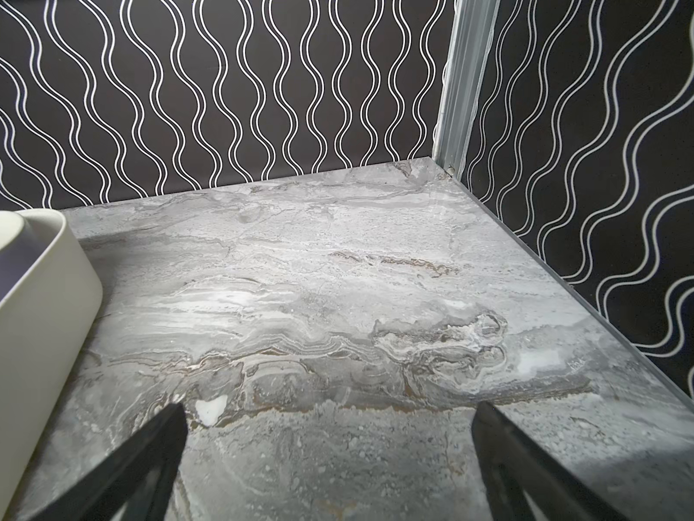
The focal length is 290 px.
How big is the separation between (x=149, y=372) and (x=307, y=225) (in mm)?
200

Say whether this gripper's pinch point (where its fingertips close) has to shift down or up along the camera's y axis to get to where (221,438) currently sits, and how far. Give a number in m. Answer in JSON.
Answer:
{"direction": "down", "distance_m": 0.056}

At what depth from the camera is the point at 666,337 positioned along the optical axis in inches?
8.75

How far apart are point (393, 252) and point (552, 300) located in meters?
0.139

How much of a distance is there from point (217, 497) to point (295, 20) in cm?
44.8

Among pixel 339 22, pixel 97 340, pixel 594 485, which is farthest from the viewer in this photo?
pixel 339 22

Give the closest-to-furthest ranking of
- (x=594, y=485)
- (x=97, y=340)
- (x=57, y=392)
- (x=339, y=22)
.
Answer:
(x=594, y=485) < (x=57, y=392) < (x=97, y=340) < (x=339, y=22)

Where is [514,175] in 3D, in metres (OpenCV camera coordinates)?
(0.198, -0.095, 0.359)

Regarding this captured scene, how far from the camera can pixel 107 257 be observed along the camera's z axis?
30.4 centimetres

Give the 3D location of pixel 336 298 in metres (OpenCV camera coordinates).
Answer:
(-0.011, 0.031, 0.260)

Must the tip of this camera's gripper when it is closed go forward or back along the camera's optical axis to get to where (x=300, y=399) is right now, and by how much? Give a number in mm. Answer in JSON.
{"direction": "forward", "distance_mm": 101}

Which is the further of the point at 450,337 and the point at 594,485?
the point at 450,337

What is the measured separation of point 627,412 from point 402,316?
14.3cm

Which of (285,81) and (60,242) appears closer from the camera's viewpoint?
(60,242)

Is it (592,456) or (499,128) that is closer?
(592,456)

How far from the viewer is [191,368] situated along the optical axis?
212 mm

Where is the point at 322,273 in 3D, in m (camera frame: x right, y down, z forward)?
(-0.026, 0.011, 0.281)

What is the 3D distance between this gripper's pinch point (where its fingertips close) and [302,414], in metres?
0.107

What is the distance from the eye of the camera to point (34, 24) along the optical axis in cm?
30.7

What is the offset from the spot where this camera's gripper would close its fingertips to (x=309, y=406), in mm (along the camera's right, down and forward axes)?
(-18, 42, 98)

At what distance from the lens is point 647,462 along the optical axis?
17.4 centimetres

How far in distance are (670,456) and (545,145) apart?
0.258 m

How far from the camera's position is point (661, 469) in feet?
0.564

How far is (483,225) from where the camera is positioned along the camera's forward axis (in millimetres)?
337

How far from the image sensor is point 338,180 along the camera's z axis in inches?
16.23

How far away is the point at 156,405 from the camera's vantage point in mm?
194

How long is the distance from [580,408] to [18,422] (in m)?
0.341
